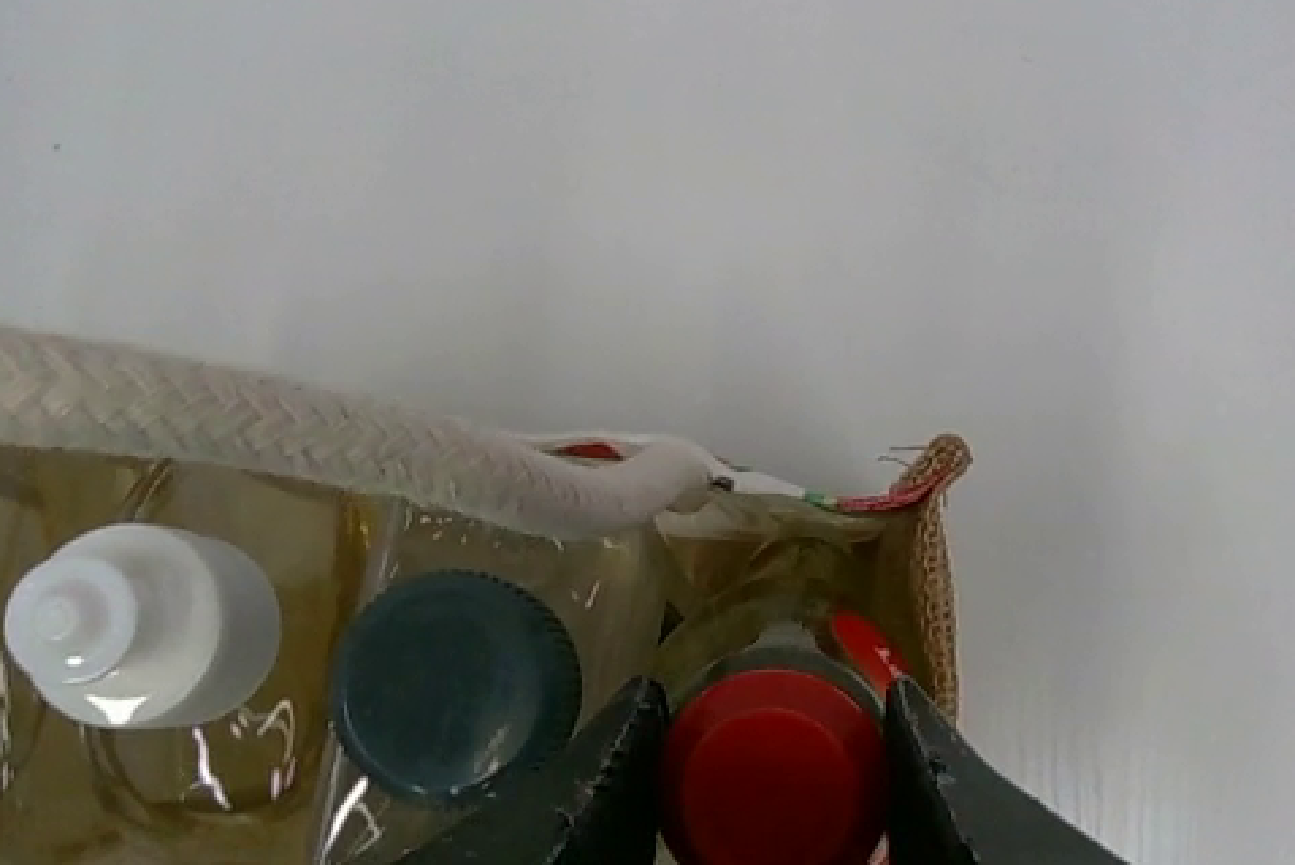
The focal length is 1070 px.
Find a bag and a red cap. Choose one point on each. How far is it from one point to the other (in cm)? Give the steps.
Bag: at (6, 389), depth ≈ 8.3 cm
Red cap: at (773, 768), depth ≈ 12.5 cm
Difference in the image plane ≈ 7.1 cm
Depth difference = 12.5 - 8.3 = 4.2 cm
Total distance = sqrt(difference in the image plane^2 + depth difference^2) = sqrt(7.1^2 + 4.2^2) = 8.2 cm
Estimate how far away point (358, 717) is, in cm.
15.4
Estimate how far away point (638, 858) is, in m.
0.119
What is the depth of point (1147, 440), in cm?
34.8
